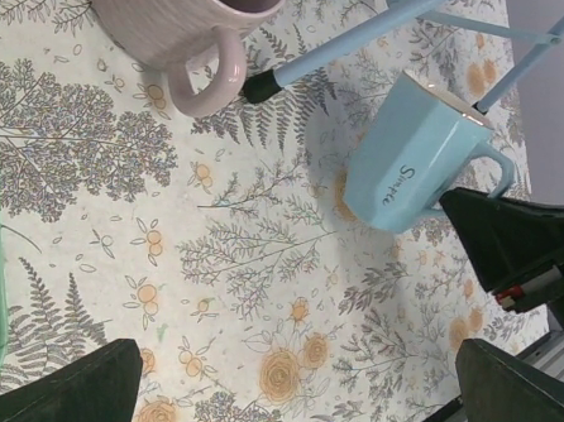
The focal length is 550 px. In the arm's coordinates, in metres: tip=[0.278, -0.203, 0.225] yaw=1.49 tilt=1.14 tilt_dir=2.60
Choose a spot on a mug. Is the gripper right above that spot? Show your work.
Mug: at (175, 10)
Spot straight below the gripper: (40, 330)
Gap right in the image ≈ 0.042 m
Gap up in the image ≈ 0.176 m
Image right, in the arm's axes = (cos(yaw), sin(yaw)) = (cos(1.49), sin(1.49)) = (0.081, 0.997)
Image up, in the arm's axes = (-sin(yaw), cos(yaw)) = (-0.997, 0.081)
Move = gap right × image right + gap up × image up = 0.042 × (0.081, 0.997) + 0.176 × (-0.997, 0.081) = (-0.172, 0.056) m
Target = tip + move = (0.278, -0.203) + (-0.172, 0.056) = (0.106, -0.147) m
Length of the move = √((-0.172)² + 0.056²) = 0.181 m
Lined up (within 0.02 m)? 0.181 ≥ 0.02, so no
